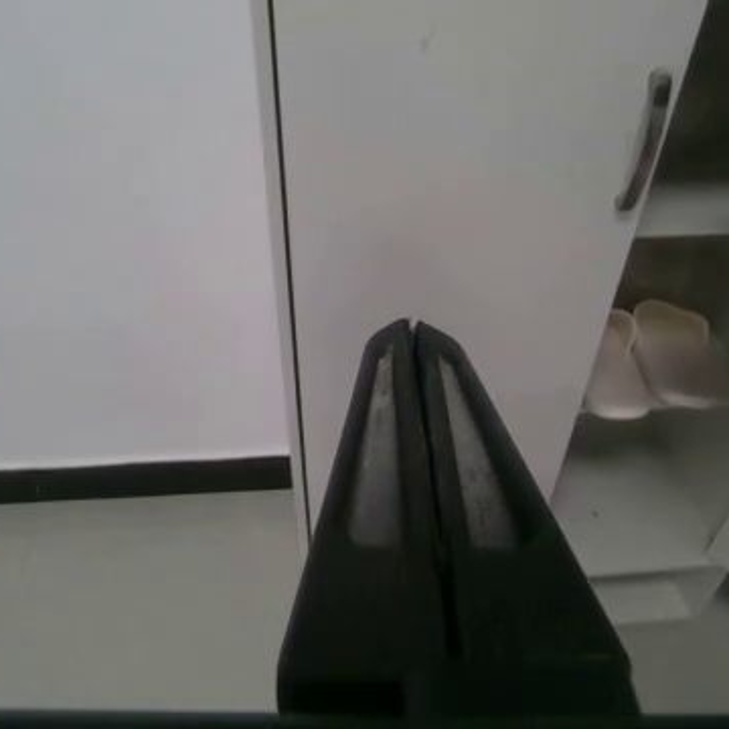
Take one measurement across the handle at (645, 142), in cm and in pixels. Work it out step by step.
True size ≈ 9.0 cm
Edge pixels: (628, 209), (665, 70)
Size in the image = sqrt((665 - 628)^2 + (209 - 70)^2) = 144 px
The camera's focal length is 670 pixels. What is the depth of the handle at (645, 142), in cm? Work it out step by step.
Depth = focal length * true size / size in the image = 670 * 9.0 / 144 = 41.9 cm
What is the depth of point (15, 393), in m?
0.889
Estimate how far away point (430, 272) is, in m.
0.477
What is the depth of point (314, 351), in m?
0.509
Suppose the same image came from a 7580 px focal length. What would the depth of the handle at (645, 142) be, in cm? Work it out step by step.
Depth = focal length * true size / size in the image = 7580 * 9.0 / 144 = 473.8 cm
